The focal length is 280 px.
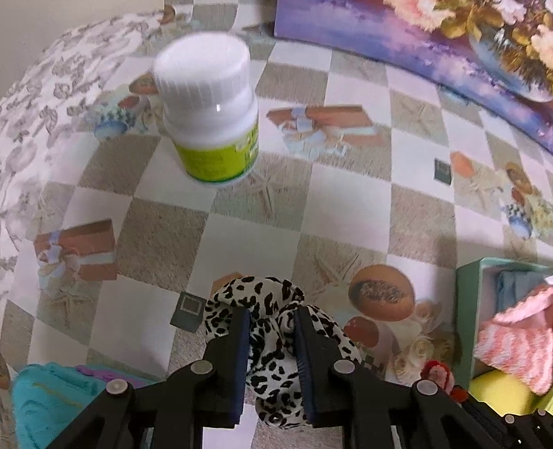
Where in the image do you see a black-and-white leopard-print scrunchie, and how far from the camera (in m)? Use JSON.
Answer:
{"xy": [270, 296], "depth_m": 0.125}

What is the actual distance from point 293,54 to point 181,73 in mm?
208

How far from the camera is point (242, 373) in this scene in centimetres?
8.0

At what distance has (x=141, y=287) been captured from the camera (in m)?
0.173

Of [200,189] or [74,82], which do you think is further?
[74,82]

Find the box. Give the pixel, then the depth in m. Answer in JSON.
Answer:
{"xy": [466, 296], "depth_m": 0.163}

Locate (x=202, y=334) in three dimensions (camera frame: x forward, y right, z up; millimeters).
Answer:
(164, -48, -71)

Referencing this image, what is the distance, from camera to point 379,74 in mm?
263

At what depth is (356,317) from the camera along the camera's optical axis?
0.172m

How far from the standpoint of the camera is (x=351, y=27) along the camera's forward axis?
0.815 ft

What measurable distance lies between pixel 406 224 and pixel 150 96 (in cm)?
26.7

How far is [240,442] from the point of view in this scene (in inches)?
5.44

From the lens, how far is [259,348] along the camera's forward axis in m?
0.114

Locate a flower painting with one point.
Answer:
(471, 19)

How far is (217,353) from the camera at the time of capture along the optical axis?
0.283 ft

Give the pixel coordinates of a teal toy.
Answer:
(46, 403)

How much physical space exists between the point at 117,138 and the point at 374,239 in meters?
0.240

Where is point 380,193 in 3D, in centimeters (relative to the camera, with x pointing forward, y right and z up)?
(20.7, 8.3, 2.5)

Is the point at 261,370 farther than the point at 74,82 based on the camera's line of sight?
No

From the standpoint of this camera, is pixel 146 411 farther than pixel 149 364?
No

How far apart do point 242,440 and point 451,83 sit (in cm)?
42.1

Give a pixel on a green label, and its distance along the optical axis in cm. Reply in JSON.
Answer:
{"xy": [219, 159], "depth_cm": 16.0}
